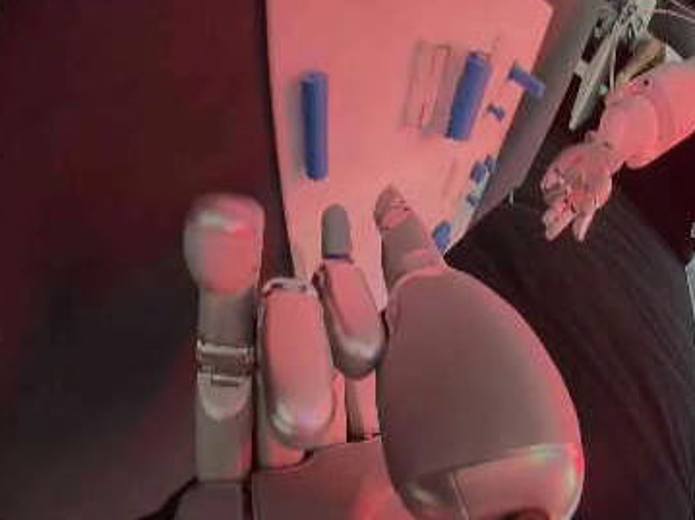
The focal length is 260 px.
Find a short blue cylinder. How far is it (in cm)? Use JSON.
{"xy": [314, 89], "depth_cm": 11.0}
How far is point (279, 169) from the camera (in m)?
0.139
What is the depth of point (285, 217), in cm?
16.7
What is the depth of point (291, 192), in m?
0.155
